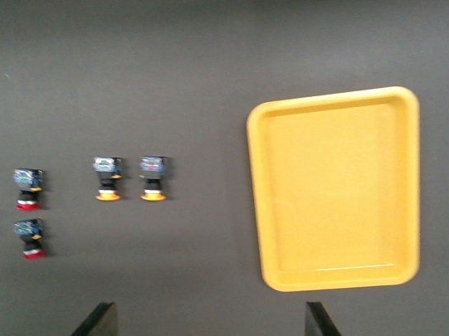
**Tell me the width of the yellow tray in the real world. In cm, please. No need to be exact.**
27 centimeters.

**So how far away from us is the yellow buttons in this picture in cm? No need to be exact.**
58 centimeters.

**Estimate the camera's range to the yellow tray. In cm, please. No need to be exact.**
56 centimeters.

